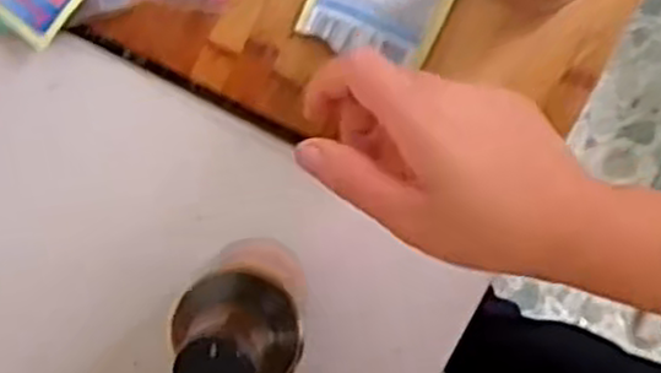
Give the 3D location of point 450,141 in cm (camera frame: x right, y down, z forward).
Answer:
(4.7, -1.8, 36.3)

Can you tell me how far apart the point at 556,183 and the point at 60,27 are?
1.091 ft

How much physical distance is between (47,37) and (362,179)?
0.27 m

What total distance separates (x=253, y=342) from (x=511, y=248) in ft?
0.36

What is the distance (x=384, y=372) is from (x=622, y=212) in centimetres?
26.4

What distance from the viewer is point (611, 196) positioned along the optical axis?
35.1 centimetres

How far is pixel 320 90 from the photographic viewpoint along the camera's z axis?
1.282ft

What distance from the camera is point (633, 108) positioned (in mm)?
1328

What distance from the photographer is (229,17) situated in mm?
556

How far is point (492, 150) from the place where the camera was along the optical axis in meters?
0.36

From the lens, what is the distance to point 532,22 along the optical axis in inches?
21.82

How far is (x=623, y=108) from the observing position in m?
1.33

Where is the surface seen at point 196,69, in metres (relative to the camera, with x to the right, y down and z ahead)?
(-0.088, -0.077, 0.558)

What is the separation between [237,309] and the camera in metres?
0.37

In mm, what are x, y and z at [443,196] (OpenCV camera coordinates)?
(44, 4, 360)

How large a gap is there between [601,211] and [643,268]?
0.03m

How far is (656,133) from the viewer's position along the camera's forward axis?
132.8cm
